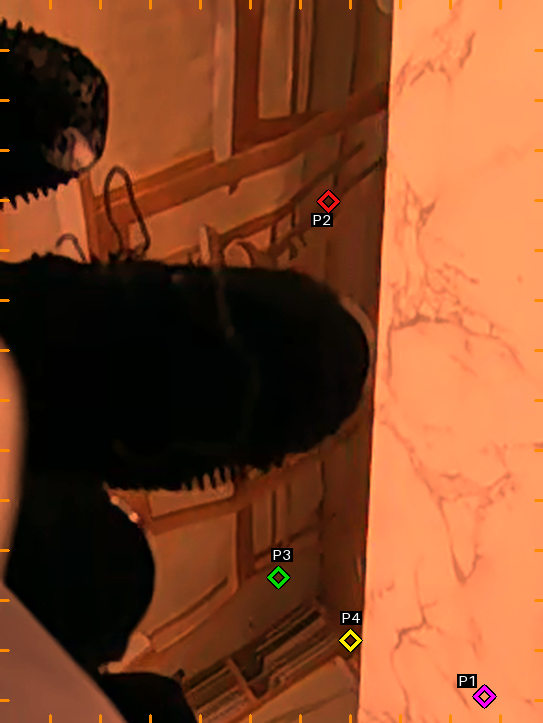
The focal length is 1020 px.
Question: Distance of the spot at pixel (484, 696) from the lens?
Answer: 19.5 inches

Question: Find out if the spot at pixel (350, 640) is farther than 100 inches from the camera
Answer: no

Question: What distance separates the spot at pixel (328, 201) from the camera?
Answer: 32.9 inches

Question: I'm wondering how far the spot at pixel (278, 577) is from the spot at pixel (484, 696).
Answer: 19.4 inches

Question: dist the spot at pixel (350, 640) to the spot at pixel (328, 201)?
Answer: 20.4 inches

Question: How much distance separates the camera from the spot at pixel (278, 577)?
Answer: 38.5 inches

